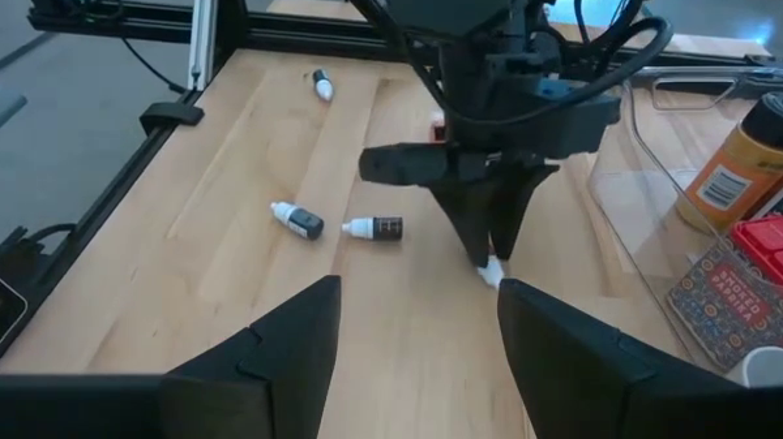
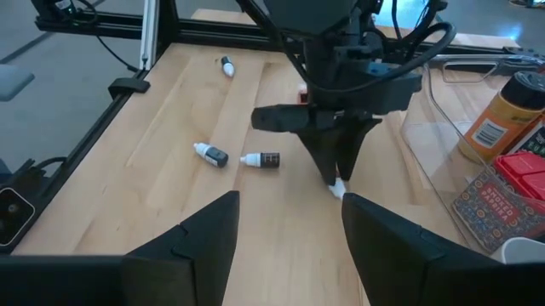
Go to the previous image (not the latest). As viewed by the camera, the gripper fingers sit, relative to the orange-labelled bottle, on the left.
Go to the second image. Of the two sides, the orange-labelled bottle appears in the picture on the right.
